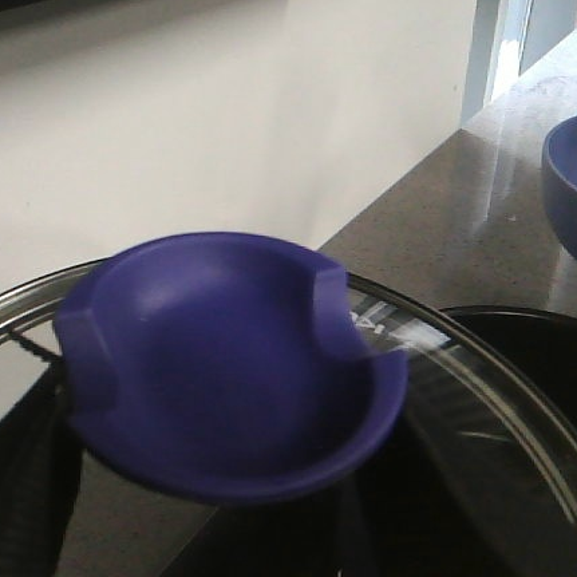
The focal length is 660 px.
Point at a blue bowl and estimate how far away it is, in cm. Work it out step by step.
Position in the image: (228, 383)
Endpoints: (72, 394), (366, 344)
Size in pixels = sqrt((366 - 72)^2 + (394 - 344)^2) = 298 px
True size ≈ 4.7 cm
Distance = focal length * true size / size in pixels = 660 * 4.7 / 298 = 10.4 cm
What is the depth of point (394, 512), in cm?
9.2
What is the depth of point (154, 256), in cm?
12.2
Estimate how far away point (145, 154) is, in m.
0.407
